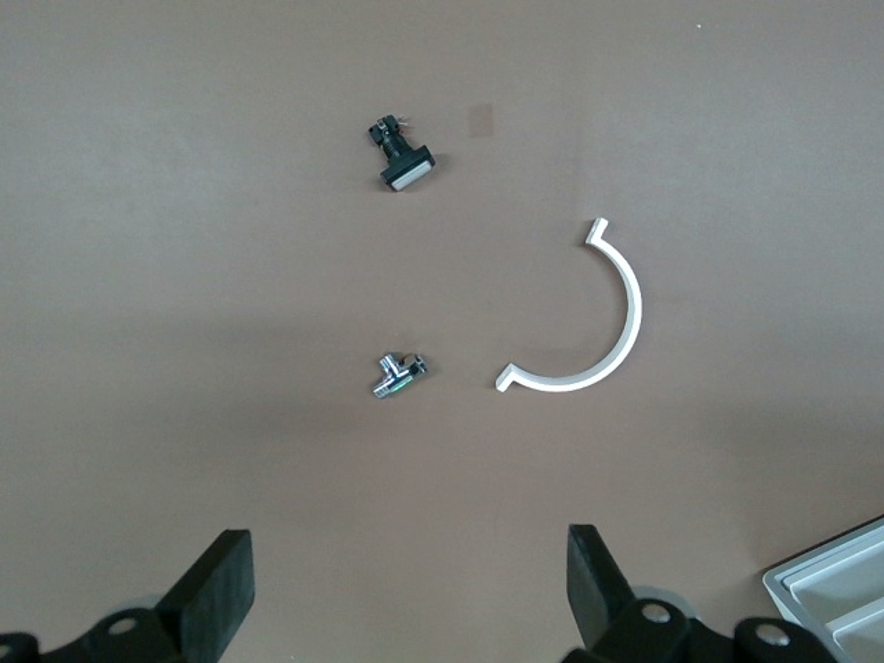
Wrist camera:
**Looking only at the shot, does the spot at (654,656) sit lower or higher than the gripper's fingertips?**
lower

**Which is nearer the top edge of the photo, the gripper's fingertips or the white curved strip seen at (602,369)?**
the white curved strip seen at (602,369)

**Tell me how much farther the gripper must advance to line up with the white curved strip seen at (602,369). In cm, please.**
37.0

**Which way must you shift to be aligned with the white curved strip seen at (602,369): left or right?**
right

